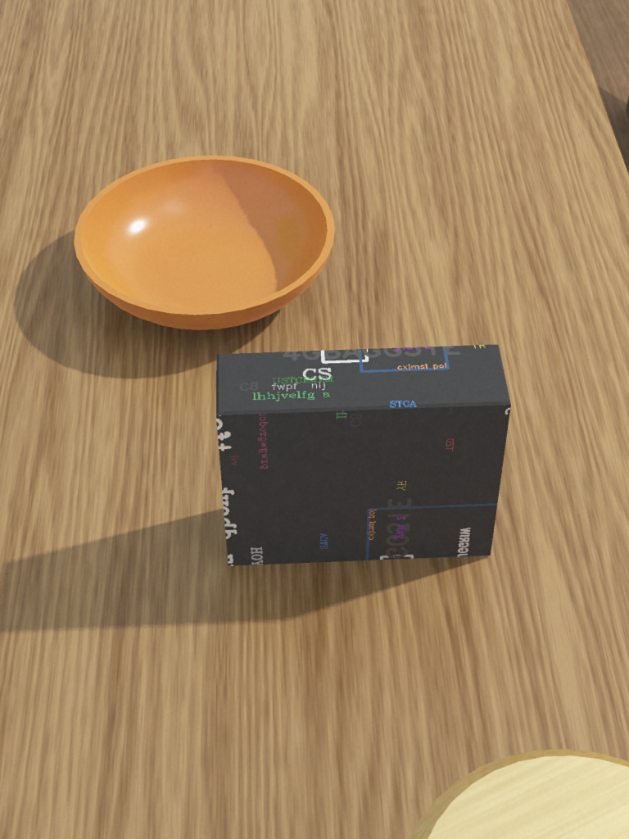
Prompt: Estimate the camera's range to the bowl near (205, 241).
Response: 23.0 inches

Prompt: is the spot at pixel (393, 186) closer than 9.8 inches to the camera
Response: no

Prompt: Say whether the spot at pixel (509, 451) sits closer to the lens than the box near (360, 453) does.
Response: no

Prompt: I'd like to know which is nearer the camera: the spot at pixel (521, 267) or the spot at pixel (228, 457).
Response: the spot at pixel (228, 457)

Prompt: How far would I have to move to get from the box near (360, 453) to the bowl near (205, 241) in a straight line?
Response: 7.5 inches

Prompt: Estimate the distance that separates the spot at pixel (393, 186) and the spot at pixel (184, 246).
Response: 4.1 inches

